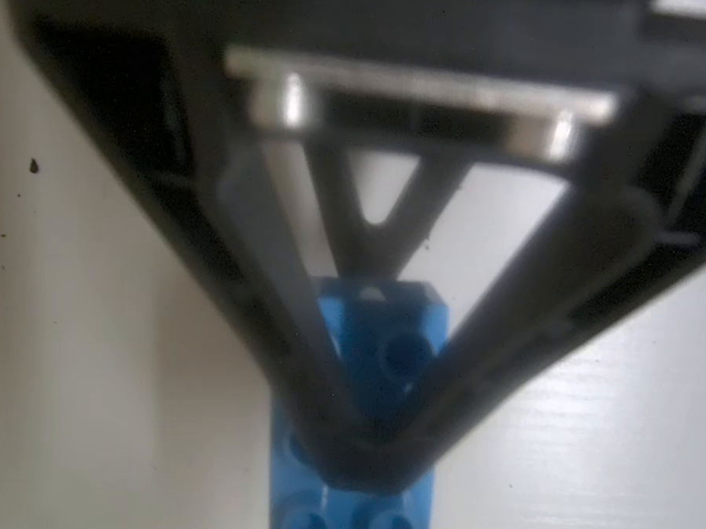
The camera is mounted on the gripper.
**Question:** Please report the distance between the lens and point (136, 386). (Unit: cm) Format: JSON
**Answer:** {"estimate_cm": 16.8}

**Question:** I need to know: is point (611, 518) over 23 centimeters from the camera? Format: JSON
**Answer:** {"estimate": false}

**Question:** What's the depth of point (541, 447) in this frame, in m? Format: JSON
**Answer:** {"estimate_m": 0.175}

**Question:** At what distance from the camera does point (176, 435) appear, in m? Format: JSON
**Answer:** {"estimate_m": 0.171}

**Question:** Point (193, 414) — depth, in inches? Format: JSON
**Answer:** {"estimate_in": 6.7}

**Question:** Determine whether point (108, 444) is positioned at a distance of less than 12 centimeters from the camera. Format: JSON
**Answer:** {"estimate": false}

